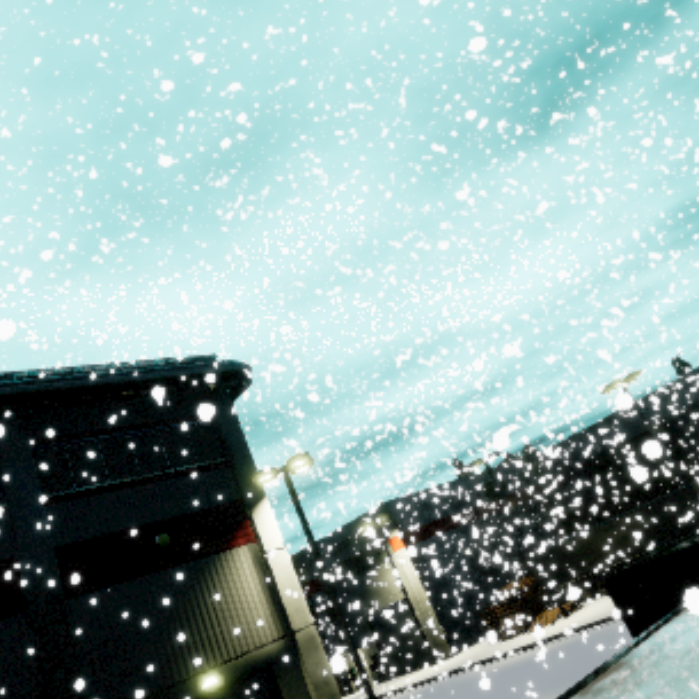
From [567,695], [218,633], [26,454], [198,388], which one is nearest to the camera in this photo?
[567,695]

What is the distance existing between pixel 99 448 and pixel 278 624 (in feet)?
26.6

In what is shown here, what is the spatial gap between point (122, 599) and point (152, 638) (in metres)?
1.38

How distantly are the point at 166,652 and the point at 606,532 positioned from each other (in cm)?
3905

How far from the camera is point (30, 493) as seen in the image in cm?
2159

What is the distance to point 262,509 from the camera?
26.7 metres

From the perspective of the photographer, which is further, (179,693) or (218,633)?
(218,633)

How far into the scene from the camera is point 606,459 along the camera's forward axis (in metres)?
58.4

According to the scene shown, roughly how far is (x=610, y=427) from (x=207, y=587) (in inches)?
2070

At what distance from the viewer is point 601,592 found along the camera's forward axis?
5088 centimetres

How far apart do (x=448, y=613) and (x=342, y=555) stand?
937 cm

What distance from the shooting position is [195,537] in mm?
24736

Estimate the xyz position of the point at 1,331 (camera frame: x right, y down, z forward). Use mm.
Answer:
(-2287, -140, 4599)

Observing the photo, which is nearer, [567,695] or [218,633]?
[567,695]

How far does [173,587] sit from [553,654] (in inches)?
886

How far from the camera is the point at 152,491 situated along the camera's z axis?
2446cm

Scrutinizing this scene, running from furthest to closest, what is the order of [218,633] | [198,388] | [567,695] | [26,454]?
[198,388] > [218,633] > [26,454] > [567,695]

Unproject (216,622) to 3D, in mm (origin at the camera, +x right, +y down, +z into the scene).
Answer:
(-4292, 8120, 23861)

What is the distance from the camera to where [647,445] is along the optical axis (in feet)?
22.9

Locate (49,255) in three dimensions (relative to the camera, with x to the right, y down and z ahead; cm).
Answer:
(-378, -120, 872)

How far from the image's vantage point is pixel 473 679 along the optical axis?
42.4 m

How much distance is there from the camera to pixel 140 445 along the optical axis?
25112mm

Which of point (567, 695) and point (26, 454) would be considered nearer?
point (567, 695)
